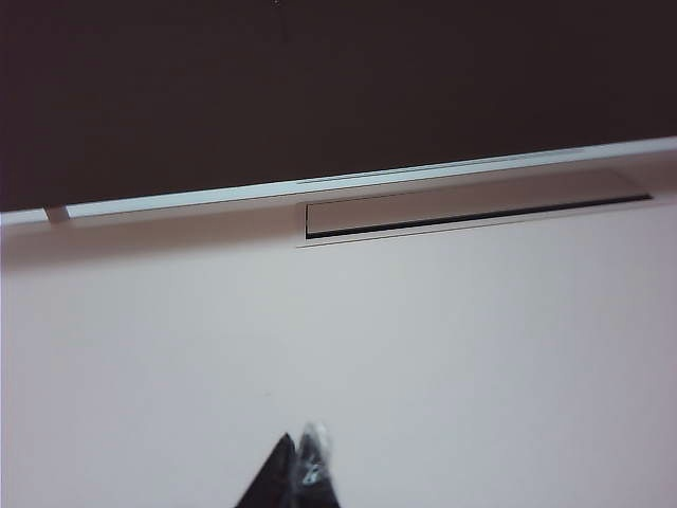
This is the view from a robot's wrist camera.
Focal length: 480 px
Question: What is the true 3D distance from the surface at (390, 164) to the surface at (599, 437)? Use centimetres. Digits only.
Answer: 41.1

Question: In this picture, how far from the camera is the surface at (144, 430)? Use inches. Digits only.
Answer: 11.8

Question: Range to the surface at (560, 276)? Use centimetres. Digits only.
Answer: 40.7

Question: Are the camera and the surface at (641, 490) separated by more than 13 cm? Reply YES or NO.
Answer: YES

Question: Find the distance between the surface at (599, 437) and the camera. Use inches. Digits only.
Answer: 10.5

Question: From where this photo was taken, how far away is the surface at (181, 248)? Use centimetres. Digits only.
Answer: 51.9

